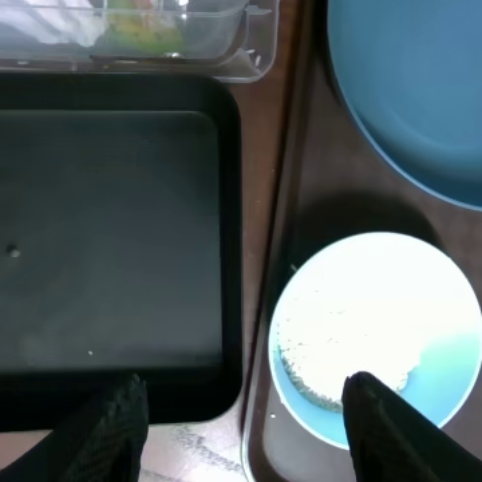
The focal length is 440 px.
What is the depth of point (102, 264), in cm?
26.5
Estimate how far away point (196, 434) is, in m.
0.277
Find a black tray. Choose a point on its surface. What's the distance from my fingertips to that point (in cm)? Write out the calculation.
Where the fingertips would meet: at (237, 396), depth ≈ 9.5 cm
Black tray: at (26, 196), depth ≈ 25.9 cm
Forward = object depth - fingertip depth = 25.9 - 9.5 = 16.4 cm
Right of the fingertips ≈ -12.8 cm
Down from the fingertips ≈ -6.1 cm
Distance = √(forward² + right² + down²) = √(16.4² + (-12.8)² + (-6.1)²) = 21.7 cm
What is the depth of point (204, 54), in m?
0.259
